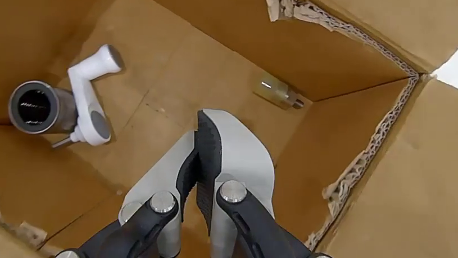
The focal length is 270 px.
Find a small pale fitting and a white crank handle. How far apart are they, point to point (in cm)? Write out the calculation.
Small pale fitting: pixel (276, 92), depth ~ 31.4 cm
White crank handle: pixel (88, 98), depth ~ 30.1 cm
Offset in the image plane ~ 21.3 cm
Depth offset = 31.4 - 30.1 = 1.3 cm
Straight-line distance = sqrt(offset in the image plane**2 + depth offset**2) = sqrt(21.3**2 + 1.3**2) = 21.3 cm
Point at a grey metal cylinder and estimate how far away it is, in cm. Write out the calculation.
Location: (36, 112)
Edge pixels: (42, 81), (42, 133)
Apparent size = 133 - 81 = 52 px
True size ~ 5.0 cm
Depth = focal length * true size / apparent size = 270 * 5.0 / 52 = 26.0 cm
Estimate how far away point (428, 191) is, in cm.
15.0
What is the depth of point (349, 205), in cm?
16.4
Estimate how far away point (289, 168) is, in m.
0.276
